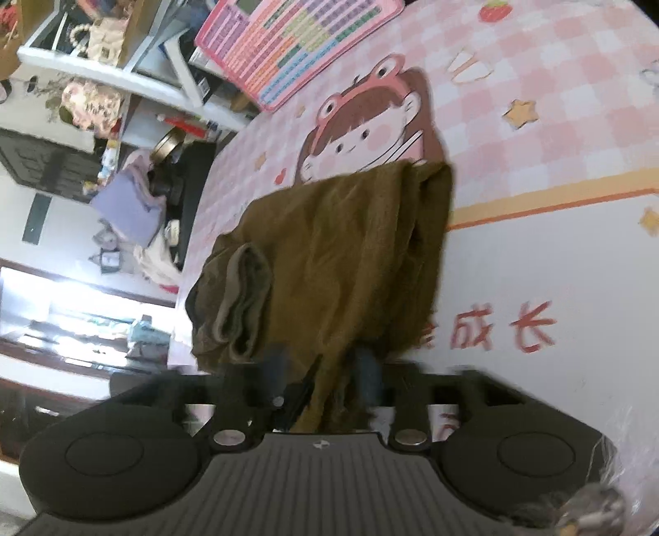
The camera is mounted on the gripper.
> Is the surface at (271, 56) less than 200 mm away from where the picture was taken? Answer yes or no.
No.
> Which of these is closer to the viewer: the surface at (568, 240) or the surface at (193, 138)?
surface at (568, 240)
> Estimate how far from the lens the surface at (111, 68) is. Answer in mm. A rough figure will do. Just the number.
417
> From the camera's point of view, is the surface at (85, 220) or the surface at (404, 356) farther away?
surface at (85, 220)
